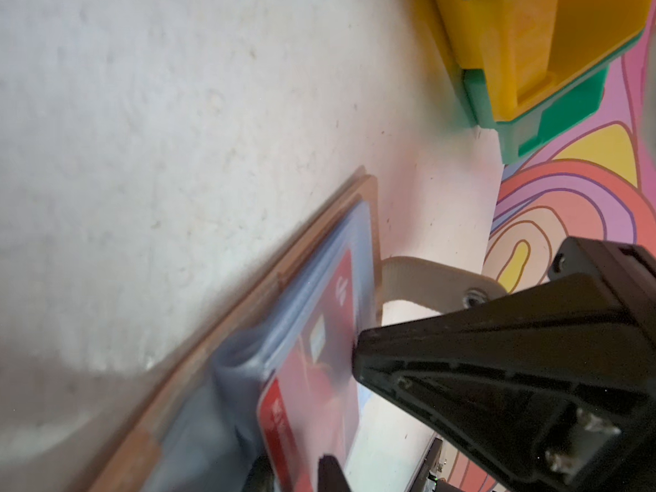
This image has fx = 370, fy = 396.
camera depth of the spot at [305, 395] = 3.7 inches
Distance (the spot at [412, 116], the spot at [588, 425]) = 4.9 inches
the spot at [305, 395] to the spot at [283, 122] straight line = 2.5 inches
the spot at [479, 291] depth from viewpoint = 5.7 inches
